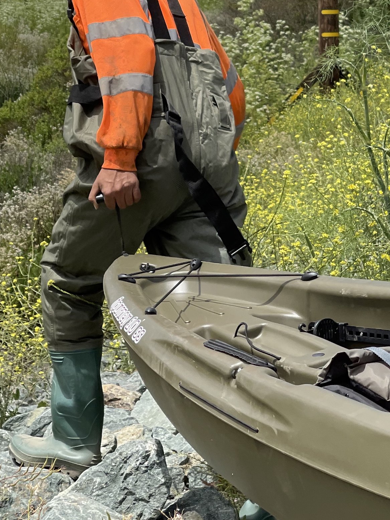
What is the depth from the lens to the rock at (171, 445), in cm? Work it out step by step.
Edge pixels: (152, 429), (196, 454)
Actual size across the line of sight ≈ 23.4 cm
Size in pixels = √((196 − 152)² + (454 − 429)²) = 51 px
Focal length ≈ 920 px
Depth = focal length × actual size ÷ size in pixels = 920 × 23.4 ÷ 51 = 422.1 cm
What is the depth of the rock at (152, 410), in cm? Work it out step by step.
Edge pixels: (144, 391), (174, 433)
Actual size across the line of sight ≈ 25.5 cm
Size in pixels = √((174 − 144)² + (433 − 391)²) = 52 px
Depth = focal length × actual size ÷ size in pixels = 920 × 25.5 ÷ 52 = 451.2 cm
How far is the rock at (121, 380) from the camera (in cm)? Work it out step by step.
Edge pixels: (101, 375), (145, 385)
Actual size across the line of sight ≈ 26.1 cm
Size in pixels = √((145 − 101)² + (385 − 375)²) = 45 px
Depth = focal length × actual size ÷ size in pixels = 920 × 26.1 ÷ 45 = 533.6 cm
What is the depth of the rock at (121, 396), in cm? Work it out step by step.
Edge pixels: (102, 388), (140, 397)
Actual size across the line of sight ≈ 21.3 cm
Size in pixels = √((140 − 102)² + (397 − 388)²) = 39 px
Depth = focal length × actual size ÷ size in pixels = 920 × 21.3 ÷ 39 = 502.5 cm
